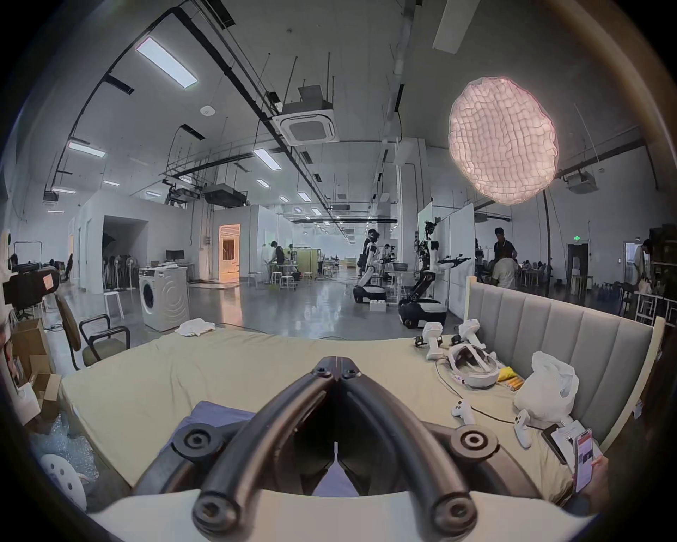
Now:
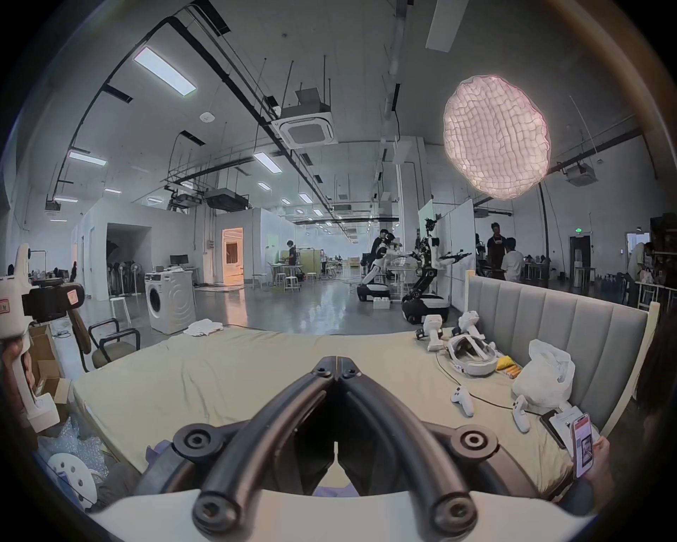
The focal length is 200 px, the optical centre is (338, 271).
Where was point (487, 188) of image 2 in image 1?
[491, 193]
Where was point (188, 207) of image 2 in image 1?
[185, 202]
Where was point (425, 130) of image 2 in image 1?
[426, 132]
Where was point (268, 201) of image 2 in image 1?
[266, 198]
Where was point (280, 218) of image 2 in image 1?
[278, 216]
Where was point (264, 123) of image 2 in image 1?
[265, 119]
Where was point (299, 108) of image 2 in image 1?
[301, 105]
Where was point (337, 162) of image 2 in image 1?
[337, 161]
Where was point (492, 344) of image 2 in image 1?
[493, 354]
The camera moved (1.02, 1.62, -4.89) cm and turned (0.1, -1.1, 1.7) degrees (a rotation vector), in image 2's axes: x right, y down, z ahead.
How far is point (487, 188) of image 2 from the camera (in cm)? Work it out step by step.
Same point in image 1: (491, 193)
Lens distortion: too large to triangulate
Depth by eye ≈ 108.8 cm
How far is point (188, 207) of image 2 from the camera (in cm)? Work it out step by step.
Same point in image 1: (185, 202)
Lens distortion: too large to triangulate
Depth by eye ≈ 638.2 cm
